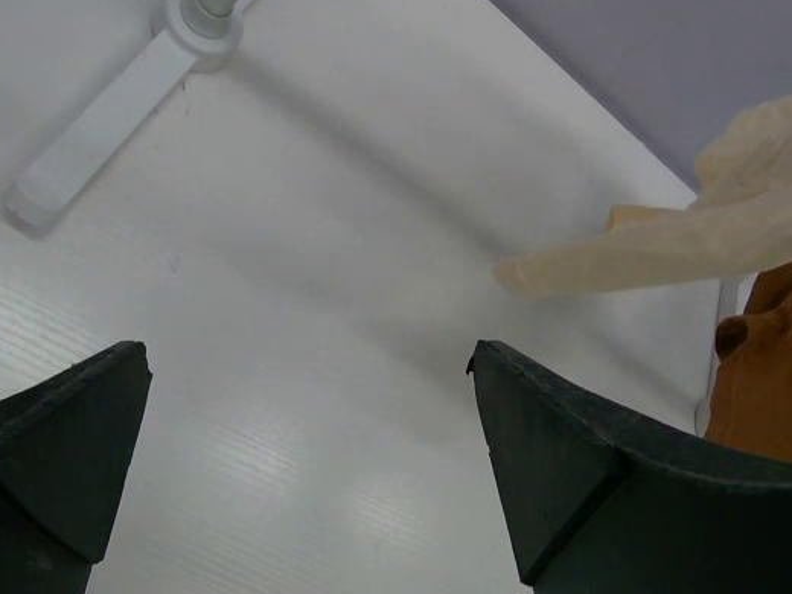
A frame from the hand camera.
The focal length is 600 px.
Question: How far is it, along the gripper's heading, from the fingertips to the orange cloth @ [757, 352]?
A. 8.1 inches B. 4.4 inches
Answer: B

